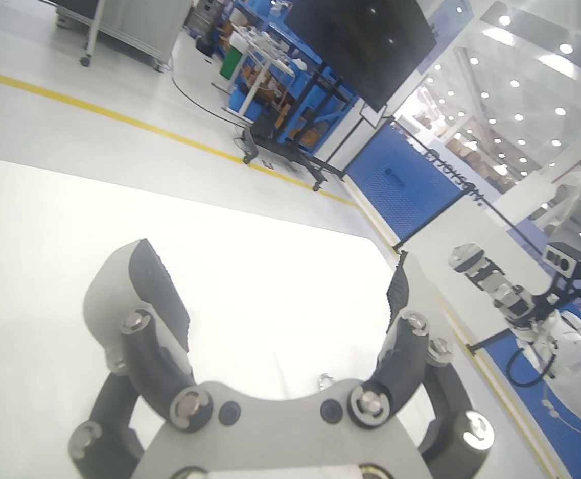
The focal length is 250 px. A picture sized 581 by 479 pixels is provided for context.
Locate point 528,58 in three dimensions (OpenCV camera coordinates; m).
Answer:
(3.714, -2.841, 3.463)

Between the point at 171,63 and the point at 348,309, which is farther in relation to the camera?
the point at 171,63

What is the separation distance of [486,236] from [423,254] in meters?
0.723

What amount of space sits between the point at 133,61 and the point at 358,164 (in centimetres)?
325.1

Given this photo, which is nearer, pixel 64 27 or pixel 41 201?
pixel 41 201

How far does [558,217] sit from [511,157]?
1.340m

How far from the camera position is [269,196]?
2.192m

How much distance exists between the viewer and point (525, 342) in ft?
1.276

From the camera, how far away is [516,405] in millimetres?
2354

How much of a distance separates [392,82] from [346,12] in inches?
36.52

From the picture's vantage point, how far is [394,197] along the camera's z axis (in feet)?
11.675

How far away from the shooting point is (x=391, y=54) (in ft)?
7.507

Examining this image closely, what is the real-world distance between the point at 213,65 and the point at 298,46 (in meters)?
1.669

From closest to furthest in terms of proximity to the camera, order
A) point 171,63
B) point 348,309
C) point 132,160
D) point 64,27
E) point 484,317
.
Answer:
point 348,309, point 132,160, point 64,27, point 484,317, point 171,63

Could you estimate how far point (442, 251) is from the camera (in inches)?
119.55

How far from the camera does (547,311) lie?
36.9cm

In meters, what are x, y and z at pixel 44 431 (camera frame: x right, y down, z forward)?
(-0.194, 0.150, 0.167)

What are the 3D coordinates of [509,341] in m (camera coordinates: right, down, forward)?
(2.371, 1.102, 2.478)

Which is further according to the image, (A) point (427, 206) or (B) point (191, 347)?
(A) point (427, 206)

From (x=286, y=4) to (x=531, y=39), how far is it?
3.740m

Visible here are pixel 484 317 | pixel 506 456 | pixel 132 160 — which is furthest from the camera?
pixel 484 317

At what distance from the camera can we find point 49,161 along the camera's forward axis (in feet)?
3.585

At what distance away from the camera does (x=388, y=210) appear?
3.613m
